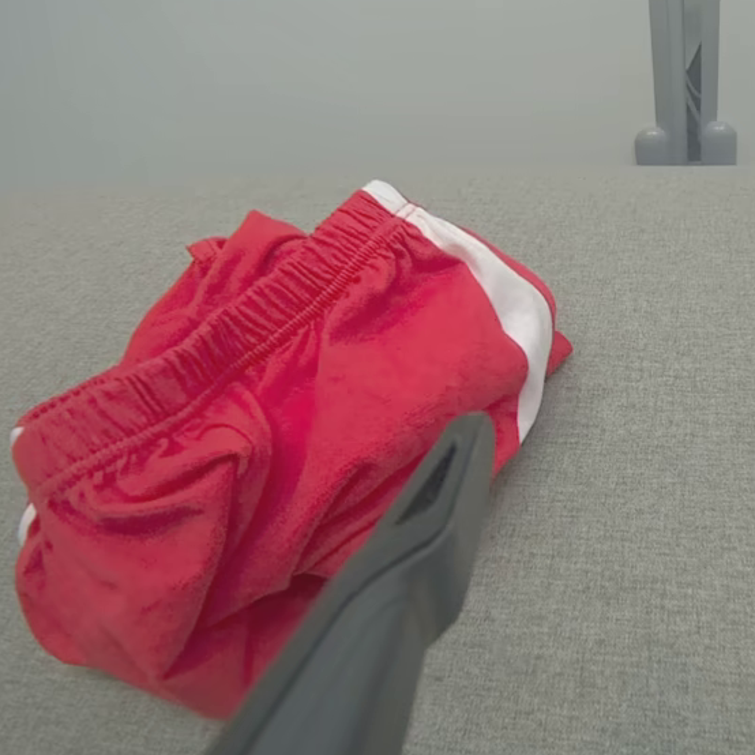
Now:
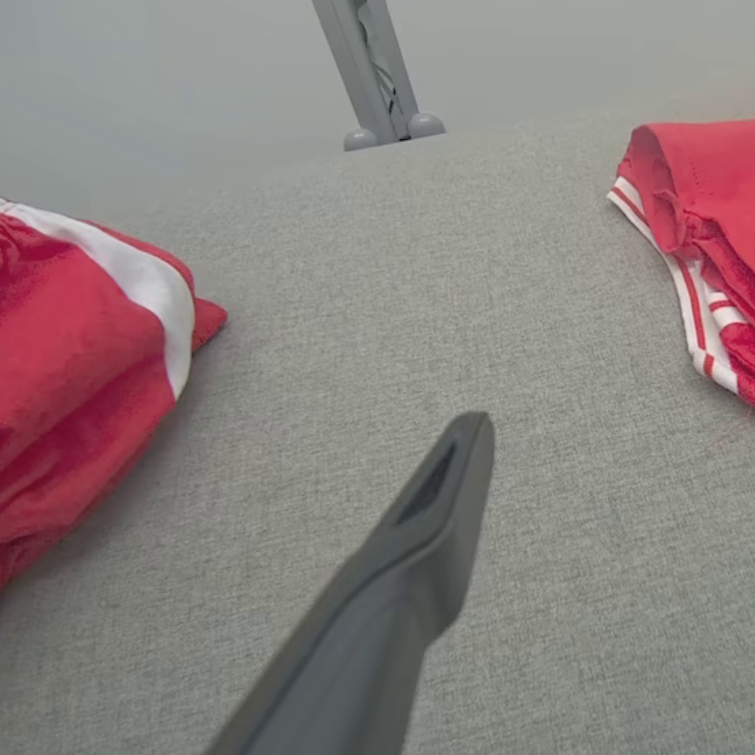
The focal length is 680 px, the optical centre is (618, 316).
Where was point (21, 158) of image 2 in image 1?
[348, 98]
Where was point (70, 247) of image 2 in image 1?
[458, 264]
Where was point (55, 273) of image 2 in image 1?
[440, 290]
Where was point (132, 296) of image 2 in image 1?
[506, 327]
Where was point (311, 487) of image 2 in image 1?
[657, 598]
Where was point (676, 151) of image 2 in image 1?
out of view
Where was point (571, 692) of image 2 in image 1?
out of view
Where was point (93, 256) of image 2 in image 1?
[478, 278]
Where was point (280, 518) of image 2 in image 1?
[621, 628]
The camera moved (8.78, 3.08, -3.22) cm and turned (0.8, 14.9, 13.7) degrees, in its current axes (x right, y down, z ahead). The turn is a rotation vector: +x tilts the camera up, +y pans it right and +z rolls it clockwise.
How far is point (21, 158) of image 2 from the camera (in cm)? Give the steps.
Same point in image 1: (348, 98)
Lens distortion: too large to triangulate
Depth by eye: about 70.3 cm
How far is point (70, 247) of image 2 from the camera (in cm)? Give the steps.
Same point in image 1: (458, 264)
Lens distortion: too large to triangulate
Depth by eye: about 24.2 cm
